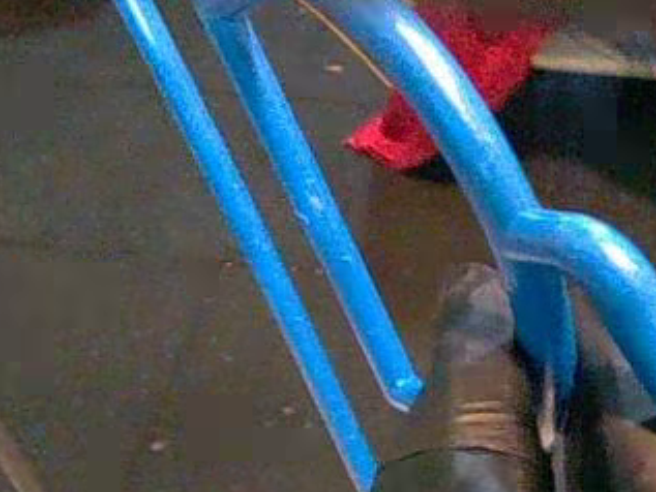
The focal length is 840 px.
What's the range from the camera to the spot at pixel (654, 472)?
6.2 cm
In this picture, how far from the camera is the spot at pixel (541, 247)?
7.2 cm
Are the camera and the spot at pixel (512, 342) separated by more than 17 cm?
nope
